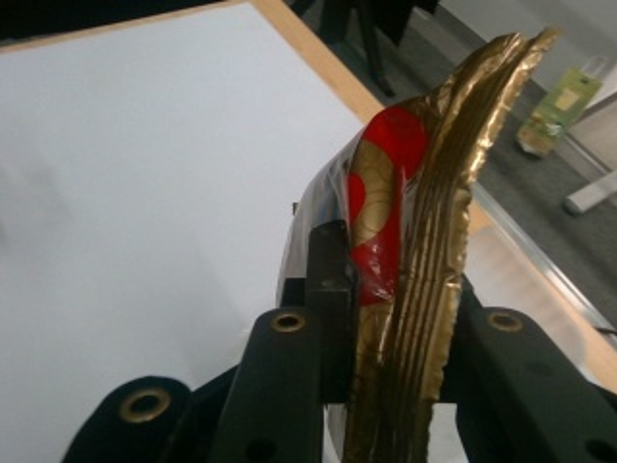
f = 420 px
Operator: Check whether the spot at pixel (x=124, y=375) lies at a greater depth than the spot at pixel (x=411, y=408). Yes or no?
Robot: yes
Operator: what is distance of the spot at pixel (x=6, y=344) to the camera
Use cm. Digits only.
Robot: 34.1
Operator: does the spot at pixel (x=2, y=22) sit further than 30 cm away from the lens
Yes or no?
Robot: yes
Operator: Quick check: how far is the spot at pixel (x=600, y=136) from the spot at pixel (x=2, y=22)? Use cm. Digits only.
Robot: 178.6
